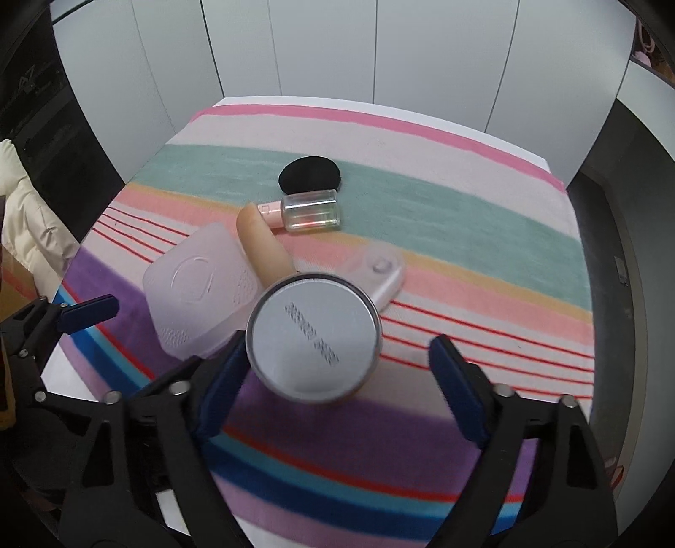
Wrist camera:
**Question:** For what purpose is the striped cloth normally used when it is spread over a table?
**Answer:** It is normally used to cover and protect or decorate the surface beneath it.

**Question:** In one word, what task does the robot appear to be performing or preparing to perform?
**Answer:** Grasping

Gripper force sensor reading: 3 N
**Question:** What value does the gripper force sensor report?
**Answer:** 3 N

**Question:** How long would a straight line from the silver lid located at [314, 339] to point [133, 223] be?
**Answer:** 25.6 cm

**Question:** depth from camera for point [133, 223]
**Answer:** 21.7 cm

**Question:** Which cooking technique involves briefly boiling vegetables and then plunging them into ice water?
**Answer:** Blanching

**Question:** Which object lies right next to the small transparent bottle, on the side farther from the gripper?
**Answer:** A black oval object lies next to the small transparent bottle.

